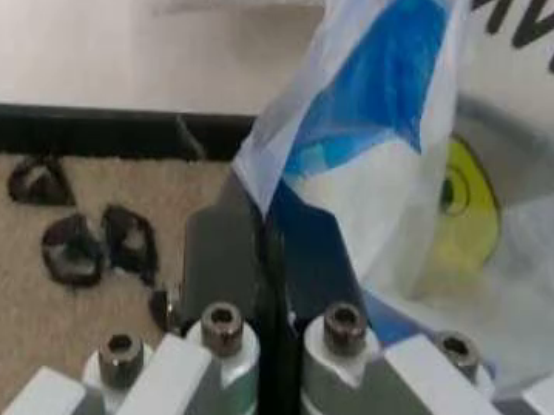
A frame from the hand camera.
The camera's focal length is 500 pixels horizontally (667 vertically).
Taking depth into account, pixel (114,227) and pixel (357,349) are 17 inches apart.
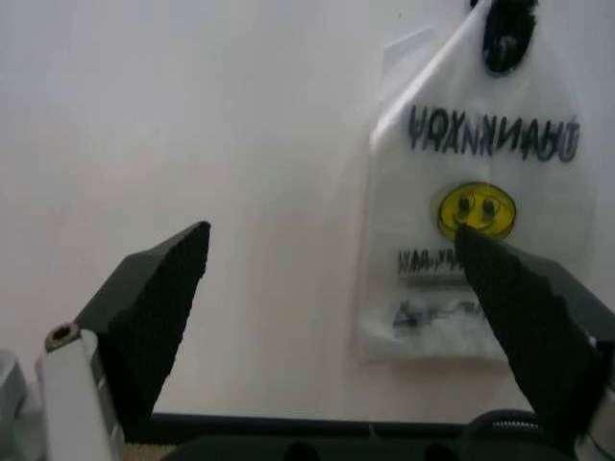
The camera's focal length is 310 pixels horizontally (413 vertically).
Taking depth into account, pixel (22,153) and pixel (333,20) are 18 inches apart.
